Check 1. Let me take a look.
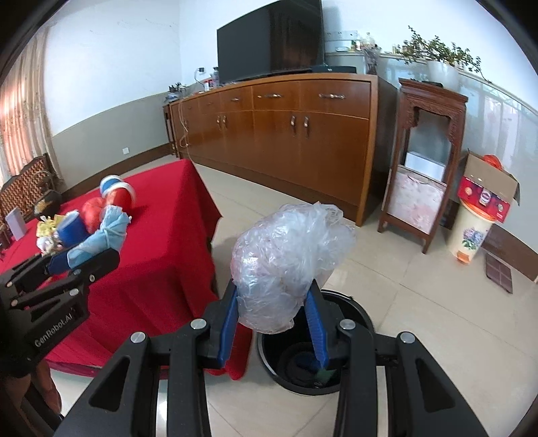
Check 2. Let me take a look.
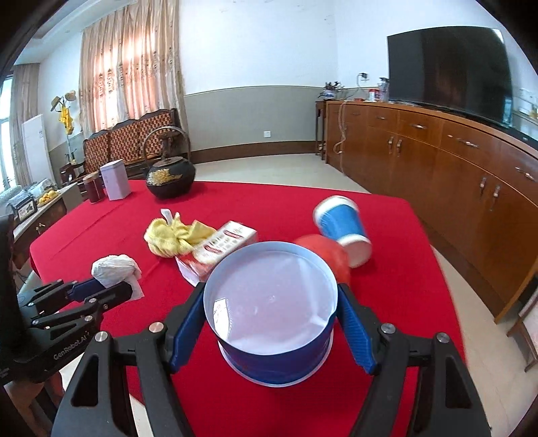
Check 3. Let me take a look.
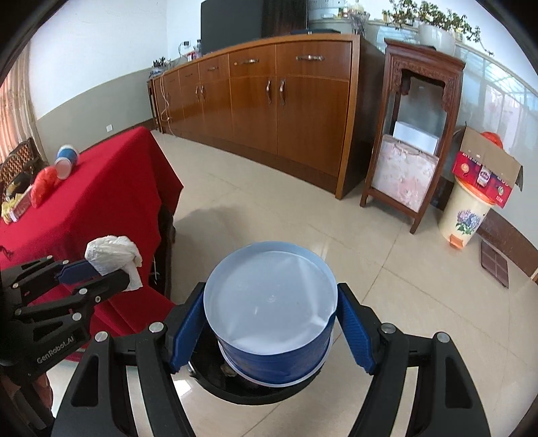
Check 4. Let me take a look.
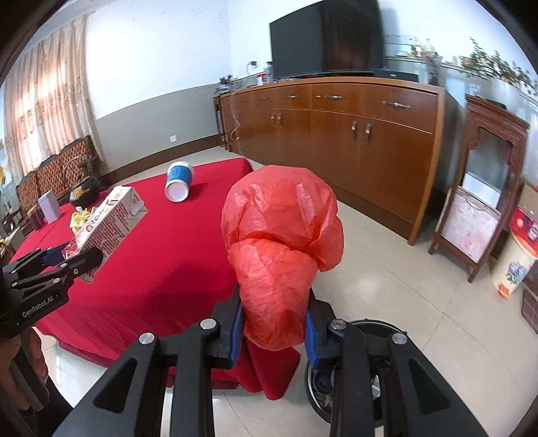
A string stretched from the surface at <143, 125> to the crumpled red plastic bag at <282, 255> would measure 298.2cm.
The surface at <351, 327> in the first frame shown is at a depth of 7.2cm.
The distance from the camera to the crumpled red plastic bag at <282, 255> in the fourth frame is 9.8cm.
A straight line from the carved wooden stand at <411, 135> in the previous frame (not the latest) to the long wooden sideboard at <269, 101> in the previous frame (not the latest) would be 71.7cm long.
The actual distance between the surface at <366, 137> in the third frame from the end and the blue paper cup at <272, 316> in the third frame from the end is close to 175.8cm.
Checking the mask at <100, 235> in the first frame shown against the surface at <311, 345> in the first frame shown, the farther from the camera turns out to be the surface at <311, 345> in the first frame shown.
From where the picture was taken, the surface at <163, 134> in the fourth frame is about 231.4cm away.
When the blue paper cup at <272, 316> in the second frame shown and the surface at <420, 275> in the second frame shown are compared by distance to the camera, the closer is the blue paper cup at <272, 316> in the second frame shown.
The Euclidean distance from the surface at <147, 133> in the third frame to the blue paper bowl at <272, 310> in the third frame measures 67.5cm.
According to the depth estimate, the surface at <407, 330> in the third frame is 48.0cm from the camera.
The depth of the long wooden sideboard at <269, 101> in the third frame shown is 91.3cm.
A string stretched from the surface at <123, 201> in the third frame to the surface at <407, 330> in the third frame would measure 81.1cm.
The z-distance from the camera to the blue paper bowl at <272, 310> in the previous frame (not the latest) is 9.5cm.
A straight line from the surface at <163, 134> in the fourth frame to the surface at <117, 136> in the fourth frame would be 68.0cm long.
